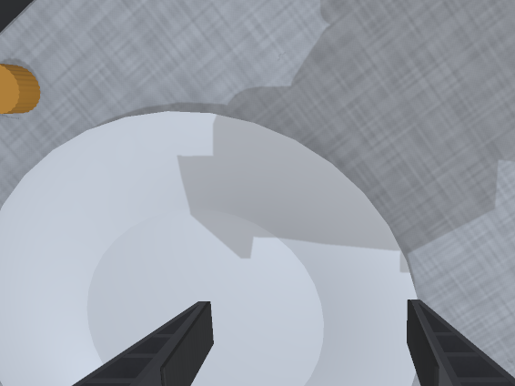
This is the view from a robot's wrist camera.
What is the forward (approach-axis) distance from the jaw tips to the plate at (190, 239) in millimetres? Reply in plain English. Looks like 56 mm.
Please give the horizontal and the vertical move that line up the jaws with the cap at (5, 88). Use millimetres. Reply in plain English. Move the gripper 128 mm to the left and 81 mm up.
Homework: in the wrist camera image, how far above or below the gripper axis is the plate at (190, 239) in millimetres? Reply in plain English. Nudge it 13 mm up.
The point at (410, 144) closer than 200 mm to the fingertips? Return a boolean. true
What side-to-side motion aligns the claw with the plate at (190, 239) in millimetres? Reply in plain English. Should be 58 mm to the left.
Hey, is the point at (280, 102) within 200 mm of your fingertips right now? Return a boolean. true
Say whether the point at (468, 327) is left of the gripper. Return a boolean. false
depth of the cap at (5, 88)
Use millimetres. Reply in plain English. Somewhere near 180 mm.
